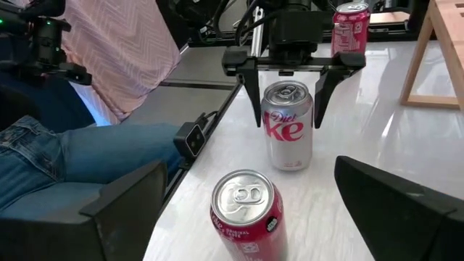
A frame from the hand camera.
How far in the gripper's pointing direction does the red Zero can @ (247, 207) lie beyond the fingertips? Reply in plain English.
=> In the pointing direction, the distance still to close between the jaws and the red Zero can @ (247, 207) is 63 mm.
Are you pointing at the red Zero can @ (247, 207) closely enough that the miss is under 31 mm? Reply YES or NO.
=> NO
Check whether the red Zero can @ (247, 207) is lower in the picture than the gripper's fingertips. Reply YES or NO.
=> YES.
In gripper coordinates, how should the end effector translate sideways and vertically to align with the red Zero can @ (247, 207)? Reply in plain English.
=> The alignment correction needed for the red Zero can @ (247, 207) in the gripper frame is 2 mm to the right and 70 mm down.
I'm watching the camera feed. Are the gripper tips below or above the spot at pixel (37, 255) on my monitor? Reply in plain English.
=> In the shot, the gripper tips are above the spot at pixel (37, 255).
